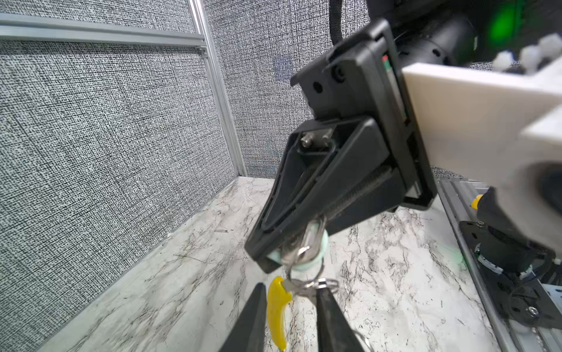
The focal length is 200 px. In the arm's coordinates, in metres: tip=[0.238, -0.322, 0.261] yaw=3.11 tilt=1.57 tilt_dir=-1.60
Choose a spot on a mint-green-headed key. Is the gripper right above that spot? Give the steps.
Mint-green-headed key: at (322, 247)
Where the gripper would land: (287, 294)
Offset right in the picture ≈ 0.018 m
Offset up in the picture ≈ 0.001 m
Picture right, in the arm's axes = (cos(yaw), sin(yaw)) = (cos(3.11), sin(3.11)) = (-1.000, 0.032)
Picture up, in the arm's axes = (-sin(yaw), cos(yaw)) = (-0.032, -1.000)
Move = offset right · picture right + offset up · picture up = 0.018 · (-1.000, 0.032) + 0.001 · (-0.032, -1.000) = (-0.018, 0.000) m
Target = tip + move = (0.238, -0.322) + (-0.018, 0.000) = (0.220, -0.322) m
Length of the move = √((-0.018)² + 0.000²) = 0.018 m
Lined up (within 0.02 m)? 0.018 < 0.02, so yes
